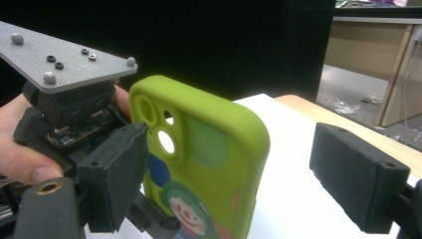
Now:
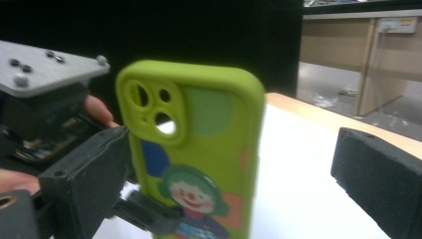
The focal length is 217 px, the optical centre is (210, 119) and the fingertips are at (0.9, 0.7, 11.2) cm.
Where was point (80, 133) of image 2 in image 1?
[104, 125]
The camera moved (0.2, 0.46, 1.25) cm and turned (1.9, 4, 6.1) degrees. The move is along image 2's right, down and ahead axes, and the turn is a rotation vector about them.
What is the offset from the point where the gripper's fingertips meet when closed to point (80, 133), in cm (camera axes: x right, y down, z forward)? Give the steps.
Match in image 1: (104, 125)
Lens distortion: too large to triangulate
Depth ≈ 16.0 cm
Right of the camera = (x - centre x) * depth / focal length = (80 - 210) * 16.0 / 217 = -9.6 cm
Down from the camera = (y - centre y) * depth / focal length = (133 - 119) * 16.0 / 217 = 1.0 cm
From the fingertips = (right, down, depth) - fingertips = (-9.6, 1.0, 16.0) - (0.9, 0.7, 11.2) = (-10.5, 0.3, 4.8) cm
Between the fingers? no
